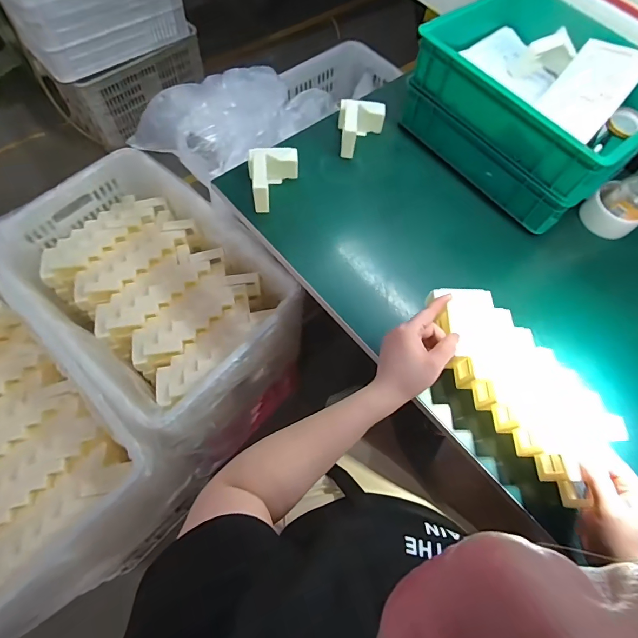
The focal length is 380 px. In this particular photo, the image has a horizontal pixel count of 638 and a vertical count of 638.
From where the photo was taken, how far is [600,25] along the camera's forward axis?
578 mm

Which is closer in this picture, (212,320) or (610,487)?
(610,487)

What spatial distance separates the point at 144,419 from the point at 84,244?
17.17 inches

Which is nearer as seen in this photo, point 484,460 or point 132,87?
point 484,460

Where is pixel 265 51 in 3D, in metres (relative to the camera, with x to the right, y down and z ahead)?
(-0.288, -1.448, 2.053)

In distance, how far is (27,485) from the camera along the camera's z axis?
63.2 cm

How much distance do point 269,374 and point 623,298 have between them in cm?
64.1

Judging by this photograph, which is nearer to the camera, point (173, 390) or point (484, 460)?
point (484, 460)

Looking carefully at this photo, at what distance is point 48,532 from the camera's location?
1.936ft

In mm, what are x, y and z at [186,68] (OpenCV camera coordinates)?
(-501, -948, 1439)

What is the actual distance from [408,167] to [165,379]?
59.2 cm

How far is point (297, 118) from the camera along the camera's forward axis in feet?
2.937

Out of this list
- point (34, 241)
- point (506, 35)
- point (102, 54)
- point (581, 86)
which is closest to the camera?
point (581, 86)

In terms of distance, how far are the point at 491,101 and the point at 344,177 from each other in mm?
248

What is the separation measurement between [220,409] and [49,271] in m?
0.458

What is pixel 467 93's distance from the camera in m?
0.558

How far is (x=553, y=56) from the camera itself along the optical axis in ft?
2.015

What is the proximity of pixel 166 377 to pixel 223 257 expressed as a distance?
0.910 ft

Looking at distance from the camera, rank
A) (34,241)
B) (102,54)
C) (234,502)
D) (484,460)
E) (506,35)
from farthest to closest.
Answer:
(102,54)
(34,241)
(506,35)
(484,460)
(234,502)

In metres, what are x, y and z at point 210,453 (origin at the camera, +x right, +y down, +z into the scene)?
(-0.207, 0.257, 0.726)

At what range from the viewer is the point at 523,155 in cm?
54.3

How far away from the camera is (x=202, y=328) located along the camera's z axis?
0.756m

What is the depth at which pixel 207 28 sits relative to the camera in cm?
230.2
